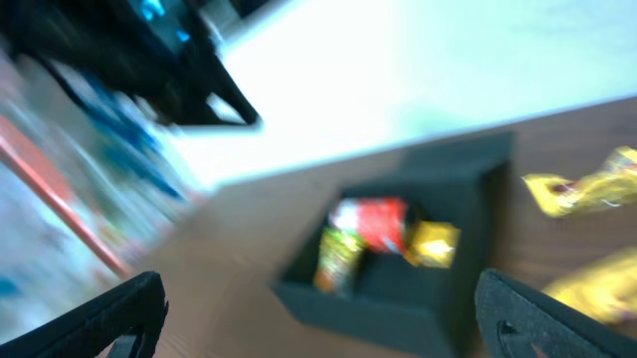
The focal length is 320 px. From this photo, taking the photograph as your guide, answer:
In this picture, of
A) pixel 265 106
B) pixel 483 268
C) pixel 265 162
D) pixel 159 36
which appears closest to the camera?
pixel 159 36

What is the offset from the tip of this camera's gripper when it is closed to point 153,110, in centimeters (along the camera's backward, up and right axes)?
(-19.4, 9.5, -14.5)

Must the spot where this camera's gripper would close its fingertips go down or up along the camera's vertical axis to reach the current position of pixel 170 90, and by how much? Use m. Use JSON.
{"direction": "up", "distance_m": 0.110}

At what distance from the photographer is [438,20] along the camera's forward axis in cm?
54.8

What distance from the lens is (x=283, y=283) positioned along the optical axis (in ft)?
1.213

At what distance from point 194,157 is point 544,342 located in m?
1.266

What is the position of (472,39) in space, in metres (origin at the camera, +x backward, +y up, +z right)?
(-0.540, 0.234, 0.264)

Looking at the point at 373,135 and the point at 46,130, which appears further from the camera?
the point at 46,130

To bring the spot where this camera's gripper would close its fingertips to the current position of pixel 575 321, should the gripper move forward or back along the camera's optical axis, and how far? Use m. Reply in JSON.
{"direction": "back", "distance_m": 0.033}

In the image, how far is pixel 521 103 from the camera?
1.823ft

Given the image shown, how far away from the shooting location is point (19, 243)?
1072mm

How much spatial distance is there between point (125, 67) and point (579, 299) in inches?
16.16

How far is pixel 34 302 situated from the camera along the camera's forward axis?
1.079 meters

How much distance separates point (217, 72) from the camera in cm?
30.5

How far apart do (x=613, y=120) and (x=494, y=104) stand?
0.174 metres

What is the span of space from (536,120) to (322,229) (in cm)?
39.9

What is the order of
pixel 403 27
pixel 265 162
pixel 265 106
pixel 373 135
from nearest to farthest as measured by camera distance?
pixel 403 27
pixel 373 135
pixel 265 106
pixel 265 162

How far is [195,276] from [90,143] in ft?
2.646

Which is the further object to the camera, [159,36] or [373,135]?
[373,135]

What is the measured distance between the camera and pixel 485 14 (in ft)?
1.681

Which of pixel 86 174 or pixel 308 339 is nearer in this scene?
pixel 308 339

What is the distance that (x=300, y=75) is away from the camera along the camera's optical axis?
754 mm

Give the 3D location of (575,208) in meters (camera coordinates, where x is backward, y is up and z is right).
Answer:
(-0.338, -0.032, 0.275)

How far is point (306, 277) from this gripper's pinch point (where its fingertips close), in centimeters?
32.8

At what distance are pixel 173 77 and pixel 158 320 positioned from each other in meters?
0.240

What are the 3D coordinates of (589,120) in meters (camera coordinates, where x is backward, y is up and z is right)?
(-0.460, 0.082, 0.395)

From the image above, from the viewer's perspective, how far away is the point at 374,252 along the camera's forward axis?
0.453 meters
